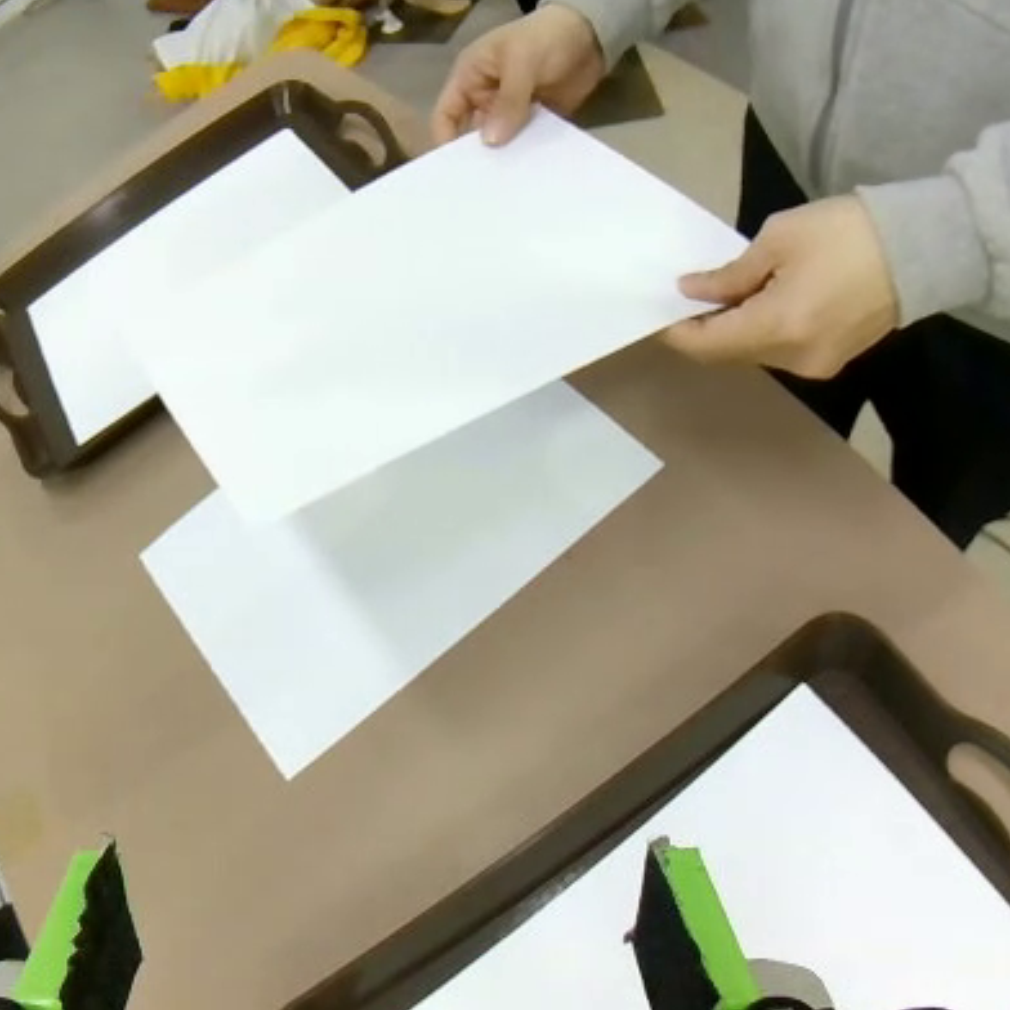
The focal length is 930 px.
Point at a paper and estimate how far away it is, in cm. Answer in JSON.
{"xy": [315, 611], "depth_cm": 57.8}
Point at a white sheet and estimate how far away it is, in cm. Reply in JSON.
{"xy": [166, 243], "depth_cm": 77.3}
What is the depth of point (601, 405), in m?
0.574
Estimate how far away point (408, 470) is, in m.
0.599
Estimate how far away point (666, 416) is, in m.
0.556
